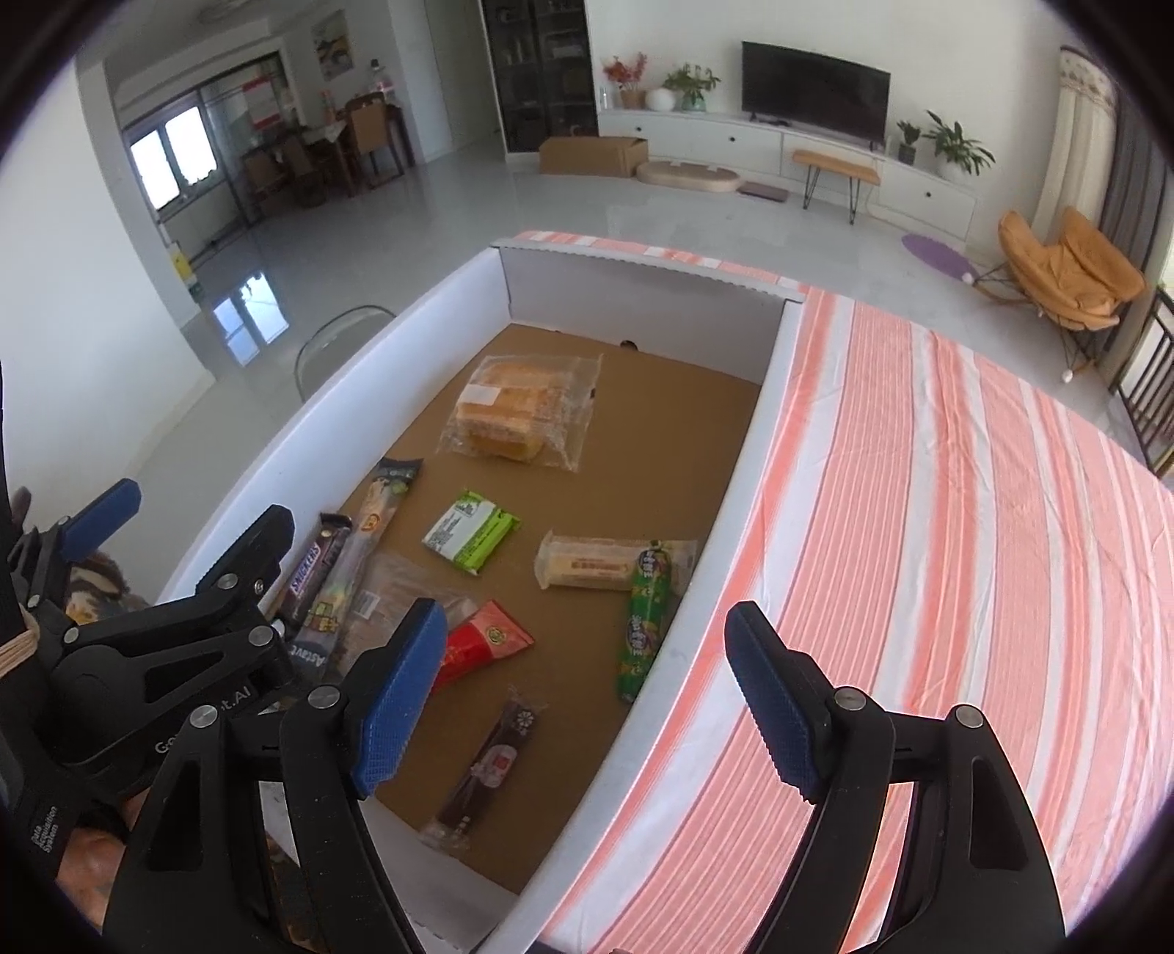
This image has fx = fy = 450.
**Question:** Do you think the green-white packet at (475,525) is too wide for the gripper fingers if they open to 3.7 centimetres?
**Answer:** Yes

**Question:** how far and which way, in camera directions (left/right, up/down, forward/back), is the green-white packet at (475,525) from the red pouch at (486,637)? In cm, please.
**Answer:** 1.7 centimetres to the left, then 6.4 centimetres up, then 5.0 centimetres forward

